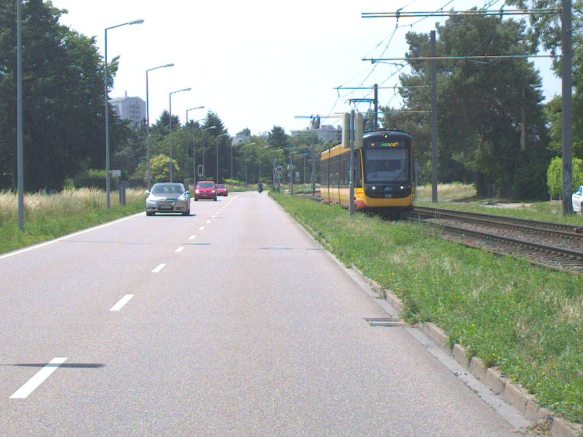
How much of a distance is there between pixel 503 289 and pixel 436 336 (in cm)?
203

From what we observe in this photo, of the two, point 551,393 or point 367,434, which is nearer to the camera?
point 367,434

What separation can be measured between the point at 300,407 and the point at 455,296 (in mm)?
7477

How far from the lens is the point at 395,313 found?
817 inches

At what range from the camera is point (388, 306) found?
2199 centimetres

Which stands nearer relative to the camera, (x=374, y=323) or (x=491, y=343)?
(x=491, y=343)

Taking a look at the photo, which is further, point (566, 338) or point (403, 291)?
point (403, 291)

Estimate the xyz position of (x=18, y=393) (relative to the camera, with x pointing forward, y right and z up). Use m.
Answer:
(12.79, -2.01, -1.28)

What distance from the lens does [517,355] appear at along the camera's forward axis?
1378 centimetres

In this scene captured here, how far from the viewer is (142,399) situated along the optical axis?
12.6 meters

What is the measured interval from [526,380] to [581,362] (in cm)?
100

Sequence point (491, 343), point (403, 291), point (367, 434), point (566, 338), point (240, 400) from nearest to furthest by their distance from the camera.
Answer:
point (367, 434) → point (240, 400) → point (566, 338) → point (491, 343) → point (403, 291)

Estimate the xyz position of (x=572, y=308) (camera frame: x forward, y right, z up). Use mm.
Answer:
(16431, 2631, -838)

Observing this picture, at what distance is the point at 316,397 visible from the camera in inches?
501

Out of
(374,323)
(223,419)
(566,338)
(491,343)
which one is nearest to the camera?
(223,419)

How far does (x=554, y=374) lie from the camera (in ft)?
40.6

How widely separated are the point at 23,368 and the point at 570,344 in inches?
179

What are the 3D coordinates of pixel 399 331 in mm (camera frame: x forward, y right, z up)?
(18429, 1144, -1186)

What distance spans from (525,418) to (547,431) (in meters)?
0.85

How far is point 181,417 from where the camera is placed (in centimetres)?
1158

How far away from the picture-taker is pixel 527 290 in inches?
751

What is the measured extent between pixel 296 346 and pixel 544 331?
274 cm

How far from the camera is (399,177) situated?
234 feet
